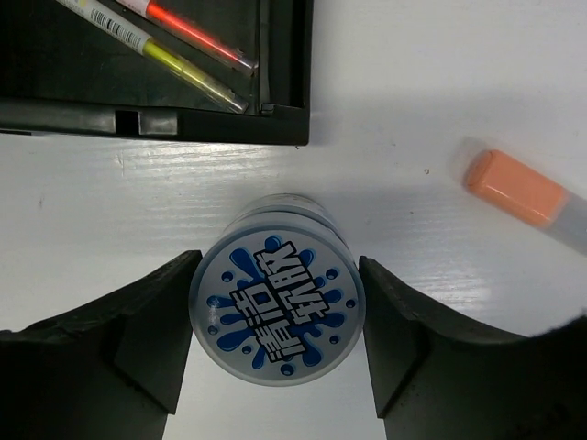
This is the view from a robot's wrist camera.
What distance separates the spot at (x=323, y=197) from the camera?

I'd say 19.0cm.

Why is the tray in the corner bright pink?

The tray in the corner is actually black, not pink.

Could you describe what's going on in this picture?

Two dark gripper fingers are on either side of a round white container or lid with a blue splash design, above a pale, scuffed surface. A black tray holding a red and a yellow stick-like item sits at the upper left. An orange object with a pale grey end lies at the right.

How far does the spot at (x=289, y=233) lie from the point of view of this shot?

Approximately 11.2cm.

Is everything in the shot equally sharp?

No, the right side looks blurry.

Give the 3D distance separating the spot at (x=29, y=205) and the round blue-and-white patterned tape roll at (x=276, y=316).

They're about 16.0cm apart.

